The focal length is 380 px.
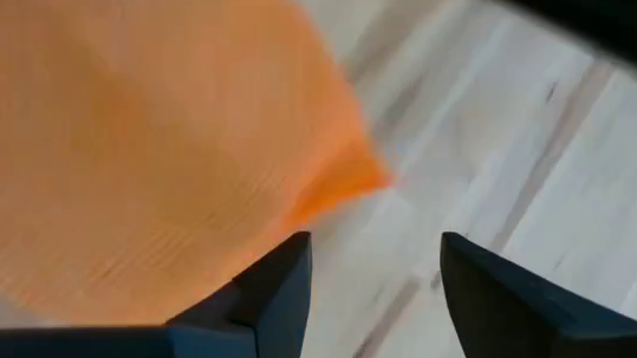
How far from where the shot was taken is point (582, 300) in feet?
0.210

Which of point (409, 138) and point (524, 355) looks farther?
point (409, 138)

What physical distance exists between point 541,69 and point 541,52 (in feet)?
0.045

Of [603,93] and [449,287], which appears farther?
[603,93]

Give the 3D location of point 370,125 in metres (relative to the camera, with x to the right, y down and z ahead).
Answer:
(0.038, -0.038, 0.276)

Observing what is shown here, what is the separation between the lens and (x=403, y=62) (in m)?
0.284

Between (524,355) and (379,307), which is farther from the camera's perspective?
(379,307)

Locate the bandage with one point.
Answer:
[111, 145]

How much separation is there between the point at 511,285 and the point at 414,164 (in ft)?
0.667

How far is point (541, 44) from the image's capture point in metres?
0.283

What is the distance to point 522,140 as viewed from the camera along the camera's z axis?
26.9 centimetres

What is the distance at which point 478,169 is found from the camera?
266 millimetres

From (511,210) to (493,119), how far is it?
67 millimetres

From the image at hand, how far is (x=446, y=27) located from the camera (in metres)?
0.288

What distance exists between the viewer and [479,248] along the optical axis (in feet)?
0.300

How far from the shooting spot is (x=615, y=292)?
0.806 ft

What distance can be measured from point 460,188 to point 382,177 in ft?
0.182

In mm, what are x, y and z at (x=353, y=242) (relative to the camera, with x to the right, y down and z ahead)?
(25, 44, 260)
